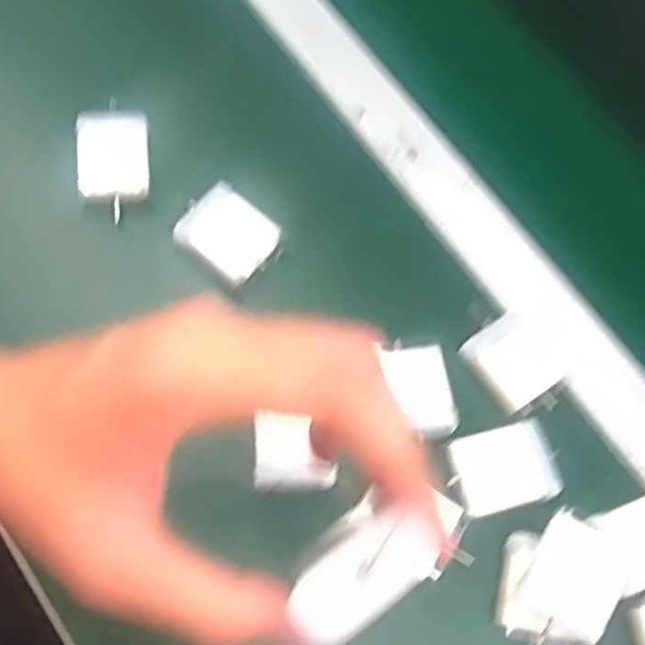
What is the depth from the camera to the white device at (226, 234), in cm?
41.9
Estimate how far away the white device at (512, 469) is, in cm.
38.5
